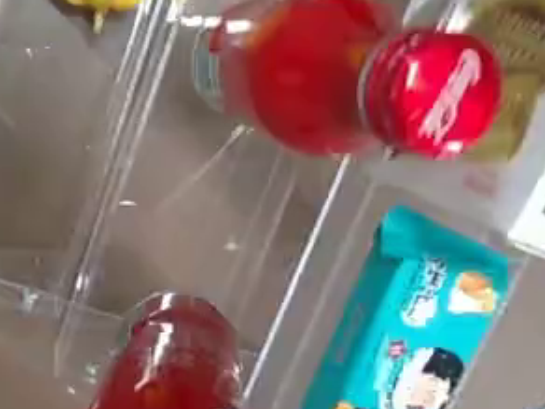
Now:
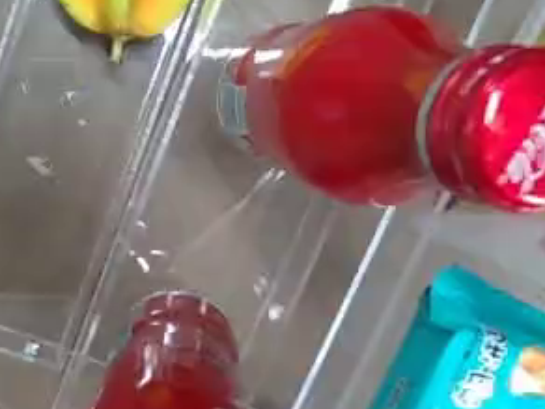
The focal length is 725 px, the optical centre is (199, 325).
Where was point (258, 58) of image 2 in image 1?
[229, 29]
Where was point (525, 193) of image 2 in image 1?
[437, 144]
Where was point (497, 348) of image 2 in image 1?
[437, 273]
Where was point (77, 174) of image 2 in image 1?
[65, 137]
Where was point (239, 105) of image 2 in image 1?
[213, 70]
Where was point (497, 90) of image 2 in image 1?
[414, 63]
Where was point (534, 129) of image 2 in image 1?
[442, 93]
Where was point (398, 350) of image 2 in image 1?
[357, 279]
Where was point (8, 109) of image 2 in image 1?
out of view
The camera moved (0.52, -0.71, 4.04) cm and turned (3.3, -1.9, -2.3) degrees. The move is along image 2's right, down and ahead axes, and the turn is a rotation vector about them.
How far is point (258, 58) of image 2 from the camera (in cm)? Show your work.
In image 1: (229, 29)
Lens distortion: small
Corrected for the turn = (229, 29) rotated by (-3.3, 1.9, 2.3) degrees = (263, 78)
Disparity in y = 78 - 58 = 20 px
Pixels from centre = 78 - 325 = -247 px
Depth = (focal length * move down - pixels from centre * move ahead) / disparity = (725 * (-0.71) - (-247) * 4.04) / 20 = (-514.75 - (-997.88)) / 20 = 483.13 / 20 = 24.2 cm
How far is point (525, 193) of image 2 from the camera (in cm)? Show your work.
In image 1: (437, 144)
Lens distortion: small
Corrected for the turn = (437, 144) rotated by (-3.3, 1.9, 2.3) degrees = (467, 196)
Disparity in x = 467 - 525 = -58 px
Pixels from centre = 467 - 199 = 268 px
Depth = (focal length * move right - pixels from centre * move ahead) / disparity = (725 * 0.52 - 268 * 4.04) / (-58) = (377 - 1082.72) / (-58) = -705.72 / (-58) = 12.2 cm
